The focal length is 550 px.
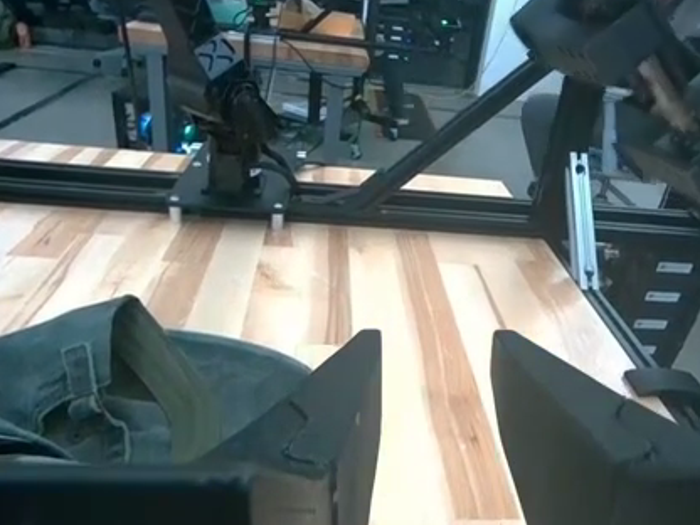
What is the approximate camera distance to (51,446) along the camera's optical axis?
0.785 ft

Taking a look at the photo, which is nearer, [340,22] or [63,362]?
[63,362]

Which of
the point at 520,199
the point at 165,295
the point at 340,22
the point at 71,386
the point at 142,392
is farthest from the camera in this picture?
the point at 340,22

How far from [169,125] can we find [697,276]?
180.0 centimetres

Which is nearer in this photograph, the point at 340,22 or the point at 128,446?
the point at 128,446

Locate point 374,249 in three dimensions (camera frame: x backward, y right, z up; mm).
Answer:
(-580, 27, 13)

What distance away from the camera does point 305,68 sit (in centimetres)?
185.6

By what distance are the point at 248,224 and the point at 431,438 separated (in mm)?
341

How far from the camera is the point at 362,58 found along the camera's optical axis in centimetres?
179.9

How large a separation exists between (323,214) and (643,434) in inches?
22.31

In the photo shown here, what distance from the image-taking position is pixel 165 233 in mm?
576

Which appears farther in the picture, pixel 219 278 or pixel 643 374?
pixel 219 278

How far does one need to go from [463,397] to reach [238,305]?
20.4 cm

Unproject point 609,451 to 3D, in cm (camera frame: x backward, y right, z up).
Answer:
(-6.0, 3.0, -2.2)

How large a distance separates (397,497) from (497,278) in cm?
28.7

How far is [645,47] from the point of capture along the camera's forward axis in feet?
0.806

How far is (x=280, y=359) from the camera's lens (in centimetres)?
37.3

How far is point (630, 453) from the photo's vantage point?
58 mm

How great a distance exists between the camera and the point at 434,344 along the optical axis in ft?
1.457

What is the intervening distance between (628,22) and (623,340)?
30.6cm

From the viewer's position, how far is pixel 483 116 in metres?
0.568

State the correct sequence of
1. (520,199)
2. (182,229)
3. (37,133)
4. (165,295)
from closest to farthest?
(165,295) < (182,229) < (520,199) < (37,133)

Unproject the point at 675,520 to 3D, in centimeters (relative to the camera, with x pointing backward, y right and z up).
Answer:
(-4.8, 3.0, -2.4)
